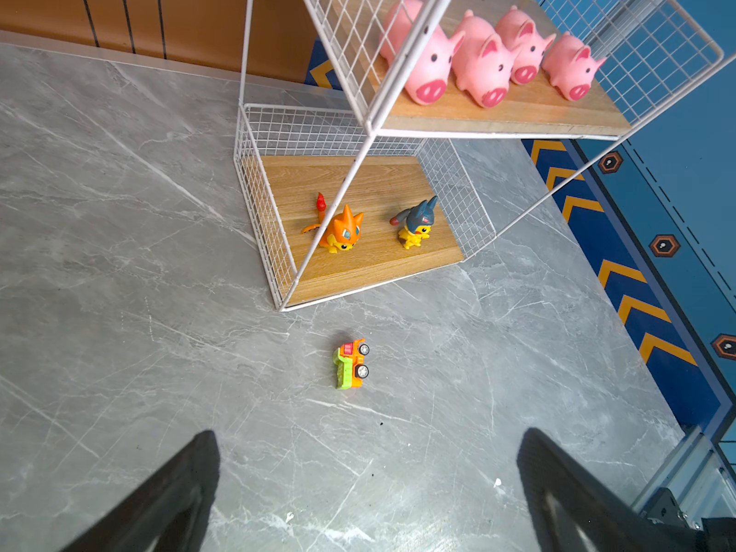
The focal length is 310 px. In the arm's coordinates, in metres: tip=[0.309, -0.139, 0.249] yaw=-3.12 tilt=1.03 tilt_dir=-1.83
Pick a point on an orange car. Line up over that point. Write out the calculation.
Orange car: pixel (353, 370)
Spot straight below the gripper: (259, 454)
Gap right in the picture ≈ 0.080 m
Gap up in the picture ≈ 0.070 m
Picture right, in the arm's axes = (cos(yaw), sin(yaw)) = (cos(-3.12), sin(-3.12)) = (-1.000, -0.022)
Picture up, in the arm's axes = (-sin(yaw), cos(yaw)) = (0.022, -1.000)
Move = gap right × picture right + gap up × picture up = 0.080 × (-1.000, -0.022) + 0.070 × (0.022, -1.000) = (-0.078, -0.072) m
Target = tip + move = (0.309, -0.139) + (-0.078, -0.072) = (0.231, -0.211) m
Length of the move = √((-0.078)² + (-0.072)²) = 0.106 m
Lined up before the move (within 0.02 m)? 0.106 ≥ 0.02, so no
